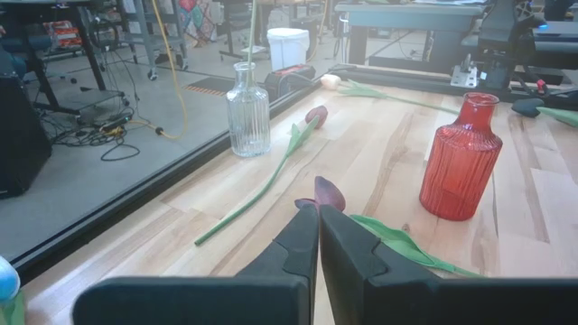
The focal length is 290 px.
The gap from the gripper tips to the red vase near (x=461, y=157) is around 23.2 cm.
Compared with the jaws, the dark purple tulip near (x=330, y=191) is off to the right.
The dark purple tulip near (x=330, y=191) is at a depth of 30.3 cm.
